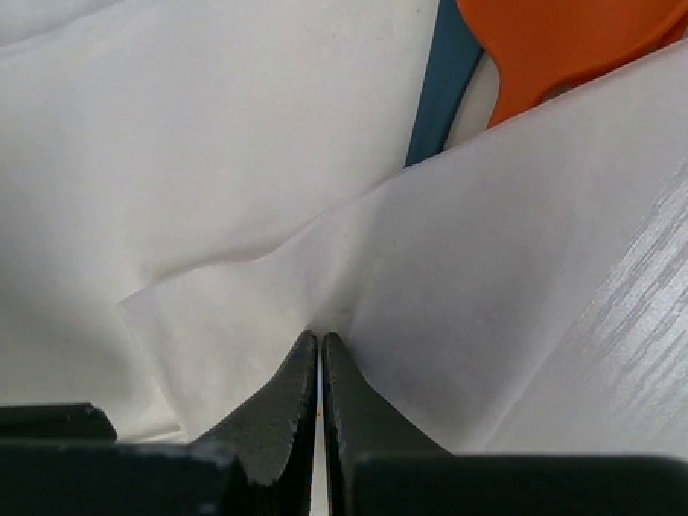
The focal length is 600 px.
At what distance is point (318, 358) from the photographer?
136mm

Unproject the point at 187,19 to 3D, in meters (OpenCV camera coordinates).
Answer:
(-0.036, -0.055, 0.137)

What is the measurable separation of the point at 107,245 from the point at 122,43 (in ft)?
0.17

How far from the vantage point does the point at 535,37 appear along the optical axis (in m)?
0.11

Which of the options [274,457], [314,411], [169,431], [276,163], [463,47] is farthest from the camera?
[169,431]

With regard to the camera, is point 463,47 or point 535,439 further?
point 535,439

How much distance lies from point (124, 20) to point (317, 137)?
0.06 metres

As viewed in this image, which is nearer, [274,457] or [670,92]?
[274,457]

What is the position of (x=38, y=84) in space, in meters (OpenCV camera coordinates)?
(-0.077, -0.044, 0.148)

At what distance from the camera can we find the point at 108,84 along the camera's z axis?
144 mm

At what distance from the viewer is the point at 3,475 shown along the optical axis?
1.28 inches

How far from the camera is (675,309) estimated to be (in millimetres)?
123

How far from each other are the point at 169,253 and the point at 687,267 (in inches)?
4.64

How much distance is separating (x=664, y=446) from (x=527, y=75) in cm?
8.7

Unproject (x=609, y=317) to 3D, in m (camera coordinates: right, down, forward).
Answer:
(0.057, 0.013, 0.128)

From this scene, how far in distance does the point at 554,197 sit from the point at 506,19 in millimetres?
34

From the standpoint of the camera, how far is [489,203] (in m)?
0.12

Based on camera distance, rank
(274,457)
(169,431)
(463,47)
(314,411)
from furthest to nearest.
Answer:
(169,431), (463,47), (314,411), (274,457)

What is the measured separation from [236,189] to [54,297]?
2.48 inches

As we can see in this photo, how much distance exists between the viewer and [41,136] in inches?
5.92

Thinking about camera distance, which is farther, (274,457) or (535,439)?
(535,439)

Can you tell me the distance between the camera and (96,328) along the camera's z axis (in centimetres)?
16.3

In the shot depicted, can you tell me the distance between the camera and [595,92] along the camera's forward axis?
0.11m
